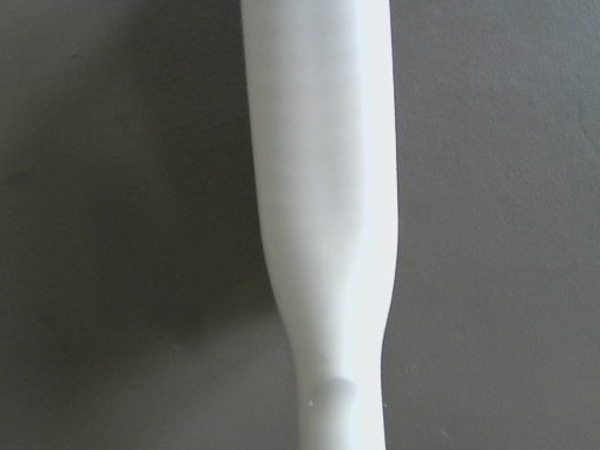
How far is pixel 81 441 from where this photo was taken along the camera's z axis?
22.8 centimetres

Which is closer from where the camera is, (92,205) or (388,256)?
(388,256)

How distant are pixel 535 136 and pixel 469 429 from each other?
0.381 feet

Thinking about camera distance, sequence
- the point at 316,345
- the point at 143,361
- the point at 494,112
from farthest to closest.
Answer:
the point at 143,361 → the point at 494,112 → the point at 316,345

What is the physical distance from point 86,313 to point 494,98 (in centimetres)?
17.9

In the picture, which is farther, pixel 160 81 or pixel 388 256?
pixel 160 81

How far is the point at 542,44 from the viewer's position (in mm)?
195

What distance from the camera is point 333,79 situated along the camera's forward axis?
0.142 m

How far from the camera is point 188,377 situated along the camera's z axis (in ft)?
0.726

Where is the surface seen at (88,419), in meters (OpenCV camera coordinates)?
(-0.086, 0.080, 0.227)

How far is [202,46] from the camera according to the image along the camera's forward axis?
0.203 meters

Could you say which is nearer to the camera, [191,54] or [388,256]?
[388,256]

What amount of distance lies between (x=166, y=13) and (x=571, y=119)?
155 mm

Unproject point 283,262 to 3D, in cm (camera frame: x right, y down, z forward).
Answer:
(-0.5, 1.0, 15.0)

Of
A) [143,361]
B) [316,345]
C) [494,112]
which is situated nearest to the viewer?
[316,345]

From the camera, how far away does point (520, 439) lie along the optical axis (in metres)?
0.216

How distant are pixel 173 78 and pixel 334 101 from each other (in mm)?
88

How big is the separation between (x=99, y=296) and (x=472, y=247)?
147 millimetres

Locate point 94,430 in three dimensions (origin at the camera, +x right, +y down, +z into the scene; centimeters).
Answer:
(-8.4, 8.4, 22.7)

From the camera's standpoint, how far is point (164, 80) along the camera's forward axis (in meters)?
0.206

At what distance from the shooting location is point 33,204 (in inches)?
8.50

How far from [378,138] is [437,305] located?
91mm

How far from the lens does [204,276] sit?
0.706 ft
